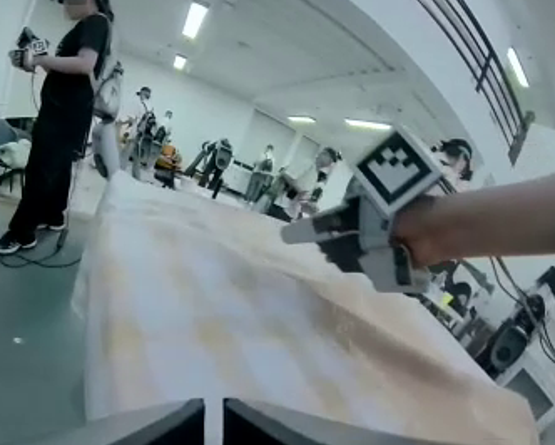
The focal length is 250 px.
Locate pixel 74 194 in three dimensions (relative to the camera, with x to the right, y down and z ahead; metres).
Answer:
(-2.560, -0.478, 2.623)

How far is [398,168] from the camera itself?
0.232 meters

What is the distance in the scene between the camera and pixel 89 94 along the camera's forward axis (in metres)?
1.106

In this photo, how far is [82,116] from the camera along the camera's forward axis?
1.124 meters

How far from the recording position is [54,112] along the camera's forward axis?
1011 mm

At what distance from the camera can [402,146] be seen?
0.756 ft

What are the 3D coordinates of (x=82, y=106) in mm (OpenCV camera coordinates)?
(-1004, -698, 1098)

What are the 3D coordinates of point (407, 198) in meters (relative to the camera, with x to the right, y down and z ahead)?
(0.117, -0.024, 0.231)

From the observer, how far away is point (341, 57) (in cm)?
320.1

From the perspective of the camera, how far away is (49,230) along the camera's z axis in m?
1.355

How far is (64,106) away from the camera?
1.025 metres

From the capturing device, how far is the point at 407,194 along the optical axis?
0.230 m
